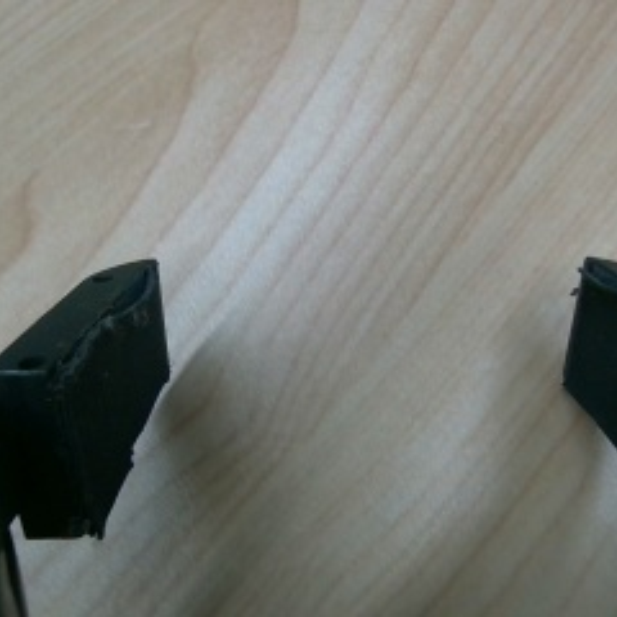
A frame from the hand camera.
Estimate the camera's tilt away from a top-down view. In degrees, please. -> 23 degrees
